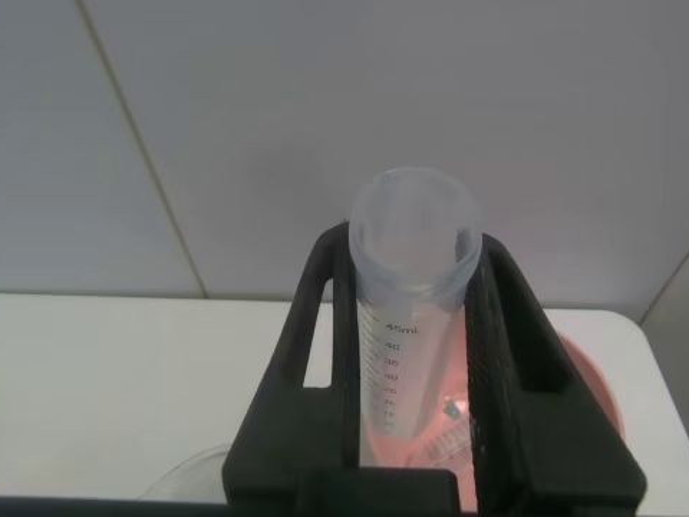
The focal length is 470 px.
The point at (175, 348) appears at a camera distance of 396 mm.
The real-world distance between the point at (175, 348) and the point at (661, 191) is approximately 388 mm.
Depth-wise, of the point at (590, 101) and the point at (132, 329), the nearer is the point at (590, 101).
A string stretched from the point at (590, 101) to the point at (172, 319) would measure 362 mm.
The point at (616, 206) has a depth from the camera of 318 mm.
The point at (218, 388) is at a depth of 368 mm.
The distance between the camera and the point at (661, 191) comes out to 306 mm.
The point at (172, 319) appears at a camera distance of 417 mm.
